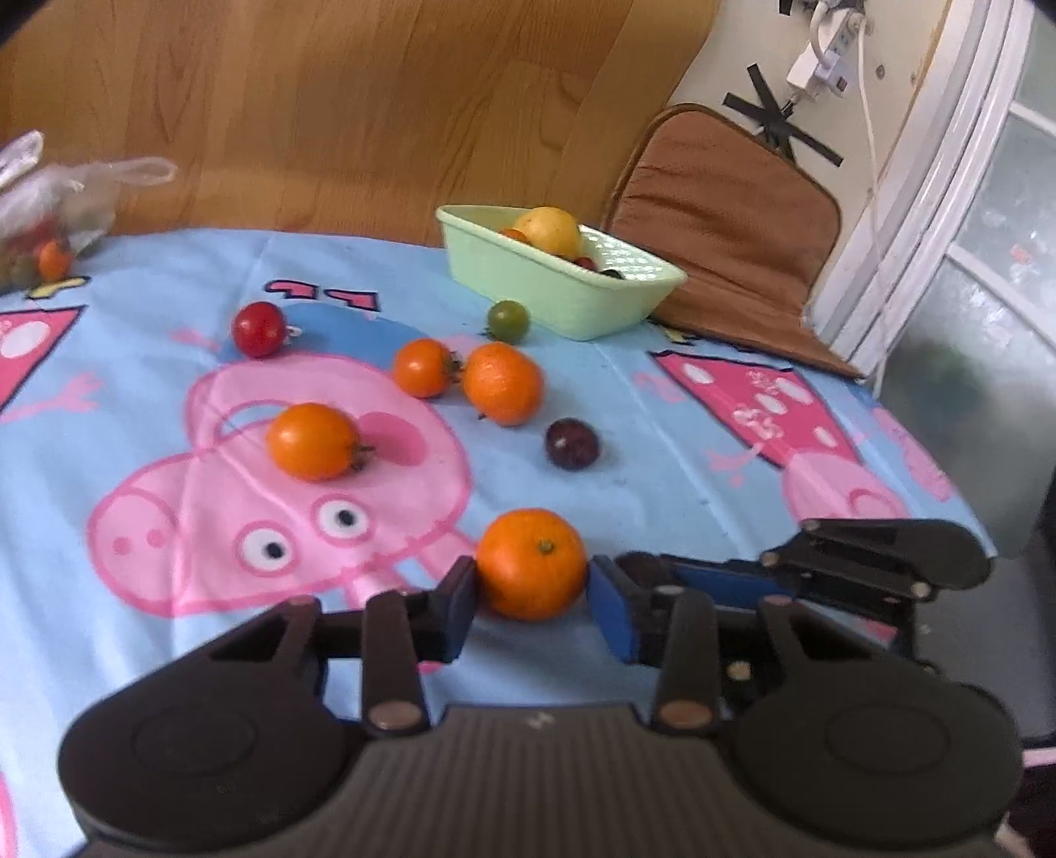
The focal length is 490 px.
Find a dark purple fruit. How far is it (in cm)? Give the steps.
Pixel: (573, 448)
Edges: (545, 444), (599, 444)
Span in pixels = 599 − 545 = 54 px
Actual span ≈ 2.5 cm
Distance from the camera = focal length × actual span ÷ span in pixels = 490 × 2.5 ÷ 54 = 22.7 cm
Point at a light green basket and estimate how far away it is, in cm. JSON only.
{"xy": [577, 302], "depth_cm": 31.1}
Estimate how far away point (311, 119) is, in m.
0.331
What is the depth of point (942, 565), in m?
0.140
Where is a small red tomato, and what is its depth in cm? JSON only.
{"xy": [258, 329], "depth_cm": 20.8}
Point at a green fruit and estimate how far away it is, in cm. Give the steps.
Pixel: (507, 317)
Edges: (488, 315), (529, 327)
Span in pixels = √((529 − 488)² + (327 − 315)²) = 43 px
Actual span ≈ 2.7 cm
Distance from the camera = focal length × actual span ÷ span in pixels = 490 × 2.7 ÷ 43 = 30.8 cm
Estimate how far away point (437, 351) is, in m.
0.225
